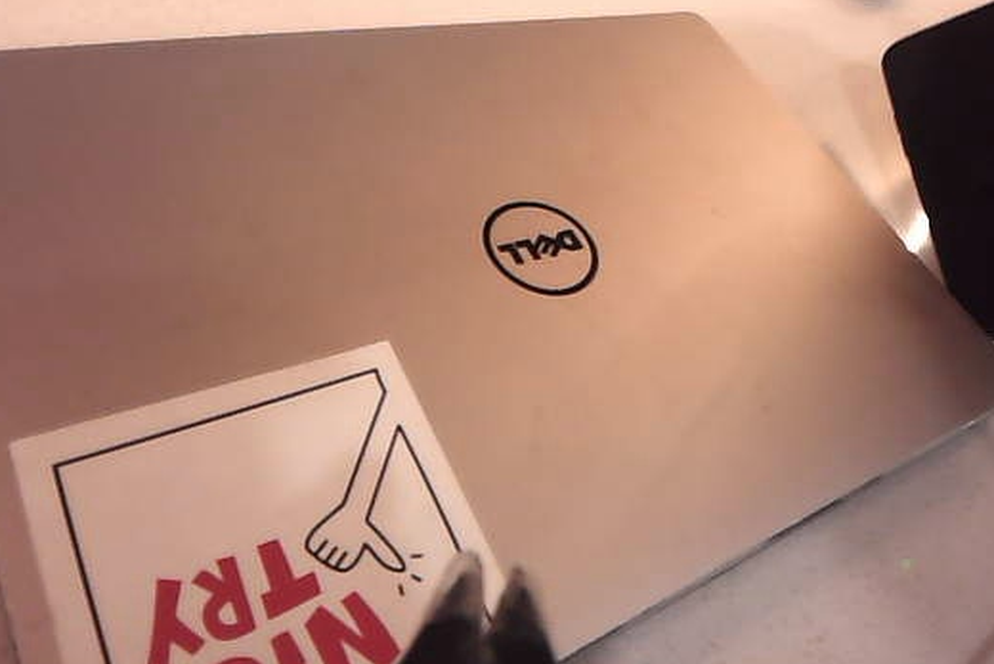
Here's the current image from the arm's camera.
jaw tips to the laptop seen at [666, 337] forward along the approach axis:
168 millimeters
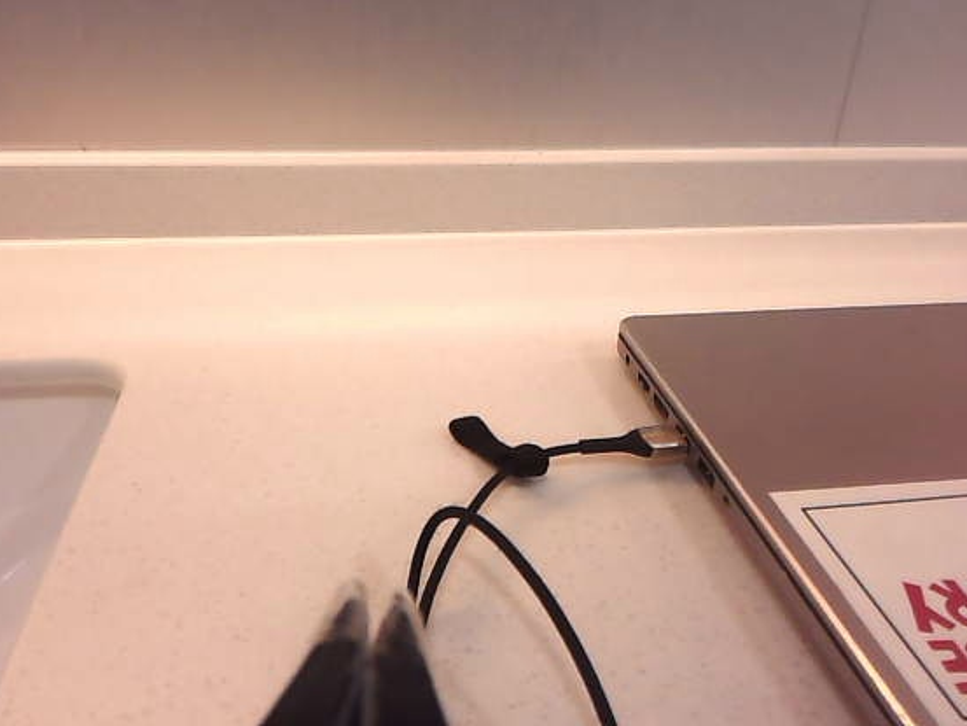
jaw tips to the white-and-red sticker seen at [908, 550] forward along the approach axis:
113 millimeters
